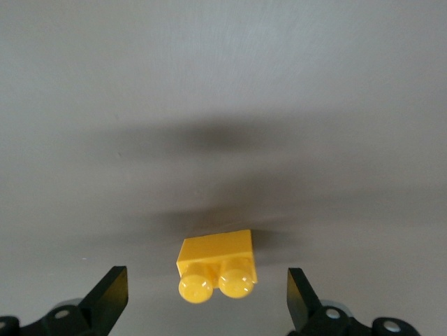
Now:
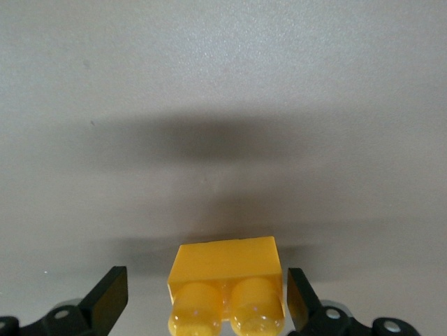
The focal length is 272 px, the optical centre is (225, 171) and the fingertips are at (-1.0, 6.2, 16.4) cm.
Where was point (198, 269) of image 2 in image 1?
[198, 255]
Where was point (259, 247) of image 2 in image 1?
[239, 238]
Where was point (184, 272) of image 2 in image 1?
[188, 256]
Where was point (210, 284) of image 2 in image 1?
[206, 263]
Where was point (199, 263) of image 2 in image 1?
[199, 251]
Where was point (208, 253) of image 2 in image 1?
[203, 243]
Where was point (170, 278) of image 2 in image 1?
[178, 260]
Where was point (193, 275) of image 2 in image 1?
[194, 258]
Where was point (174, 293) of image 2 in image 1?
[182, 270]
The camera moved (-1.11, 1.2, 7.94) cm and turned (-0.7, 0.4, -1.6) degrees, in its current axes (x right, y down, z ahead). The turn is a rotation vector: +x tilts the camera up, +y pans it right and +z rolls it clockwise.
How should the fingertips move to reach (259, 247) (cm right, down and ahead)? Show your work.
Same point in image 1: (239, 238)
Lens distortion: small
With the camera's turn undone = (239, 238) rotated by (0.7, -0.4, 1.6) degrees = (235, 235)
Shift in x = 235 - 259 = -24 px
Pixels from centre = 235 - 225 = 10 px
Depth = (focal length · move right - pixels from centre · move ahead) / shift = (272 · (-1.11) - 10 · 7.94) / (-24) = (-301.92 - 79.4) / (-24) = -381.32 / (-24) = 15.9 cm
Right of the camera = (x - centre x) · depth / focal length = (259 - 225) · 15.9 / 272 = 2.0 cm
Down from the camera = (y - centre y) · depth / focal length = (247 - 171) · 15.9 / 272 = 4.4 cm
From the fingertips = (right, down, depth) - fingertips = (2.0, 4.4, 15.9) - (-1.0, 6.2, 16.4) = (3.0, -1.8, -0.5) cm
Between the fingers? maybe
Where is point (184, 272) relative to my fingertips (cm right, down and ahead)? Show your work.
Same point in image 1: (188, 256)
Lens distortion: small
With the camera's turn undone = (188, 256) rotated by (0.7, -0.4, 1.6) degrees = (184, 251)
Shift in y = 251 - 272 = -21 px
Pixels from centre = 251 - 171 = 80 px
Depth = (focal length · move down - pixels from centre · move ahead) / shift = (272 · 1.2 - 80 · 7.94) / (-21) = (326.4 - 635.2) / (-21) = -308.8 / (-21) = 14.7 cm
Right of the camera = (x - centre x) · depth / focal length = (184 - 225) · 14.7 / 272 = -2.2 cm
Down from the camera = (y - centre y) · depth / focal length = (272 - 171) · 14.7 / 272 = 5.5 cm
From the fingertips = (right, down, depth) - fingertips = (-2.2, 5.5, 14.7) - (-1.0, 6.2, 16.4) = (-1.2, -0.7, -1.7) cm
Between the fingers? yes
